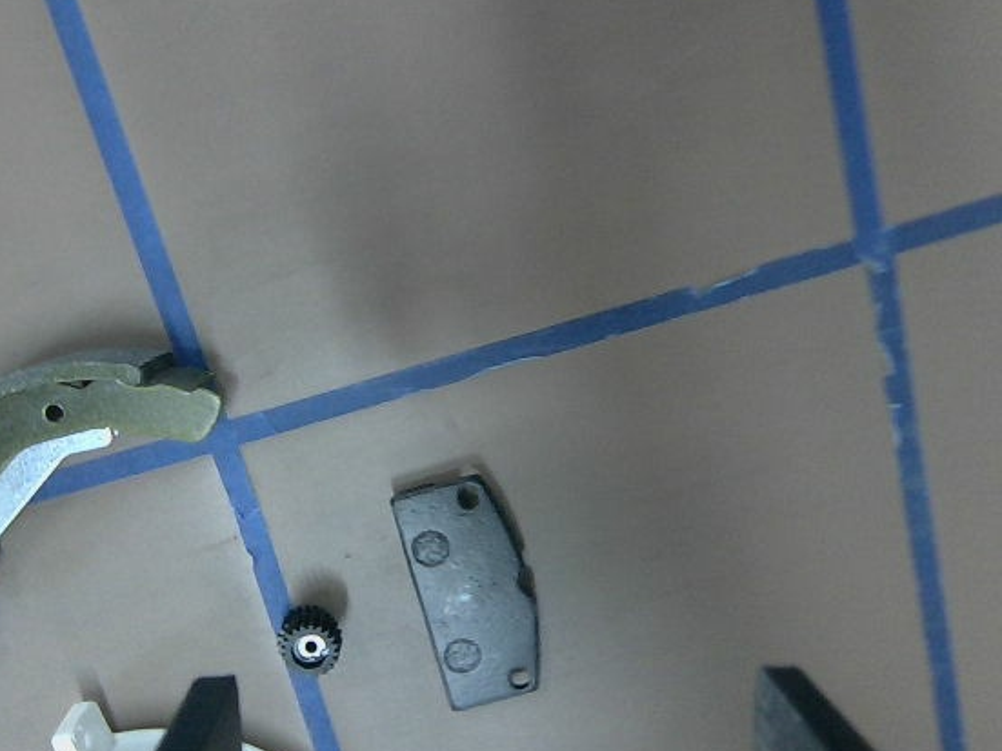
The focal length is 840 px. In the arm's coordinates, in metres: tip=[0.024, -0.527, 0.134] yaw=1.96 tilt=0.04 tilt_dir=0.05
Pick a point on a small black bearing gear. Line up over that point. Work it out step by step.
Small black bearing gear: pixel (308, 637)
Going straight down, the gripper lands at: (468, 486)
Error right in the picture ≈ -0.060 m
Error up in the picture ≈ -0.053 m
Picture right, in the arm's axes = (cos(yaw), sin(yaw)) = (cos(1.96), sin(1.96)) = (-0.379, 0.925)
Picture up, in the arm's axes = (-sin(yaw), cos(yaw)) = (-0.925, -0.379)
Move = error right · picture right + error up · picture up = -0.060 · (-0.379, 0.925) + (-0.053) · (-0.925, -0.379) = (0.072, -0.035) m
New position = tip + move = (0.024, -0.527) + (0.072, -0.035) = (0.096, -0.562) m
Length of the move = √(0.072² + (-0.035)²) = 0.080 m
Lined up before the move (within 0.02 m)? 0.080 ≥ 0.02, so no
